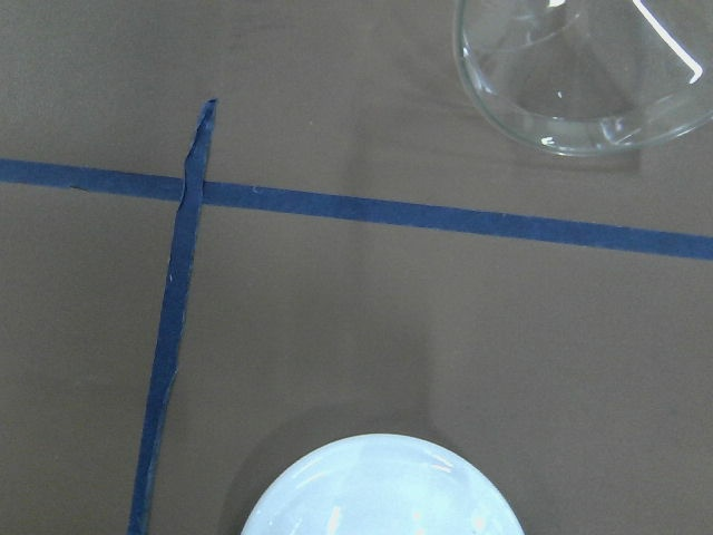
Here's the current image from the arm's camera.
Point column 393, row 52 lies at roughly 22.0 centimeters from the camera.
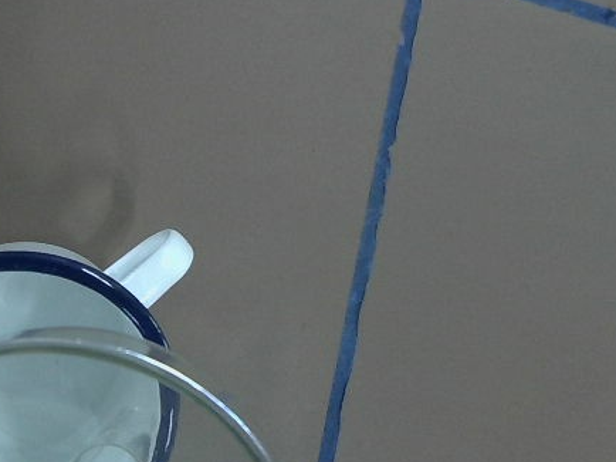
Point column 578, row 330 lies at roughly 41.2 centimeters from the camera.
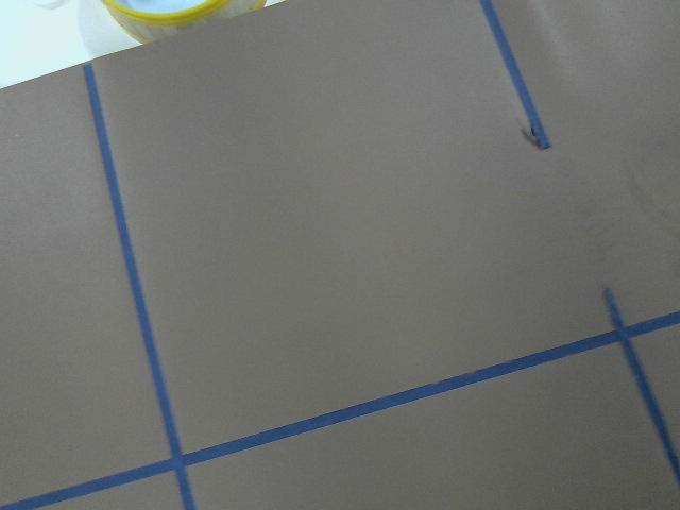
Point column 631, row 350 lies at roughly 39.8 centimeters from the camera.
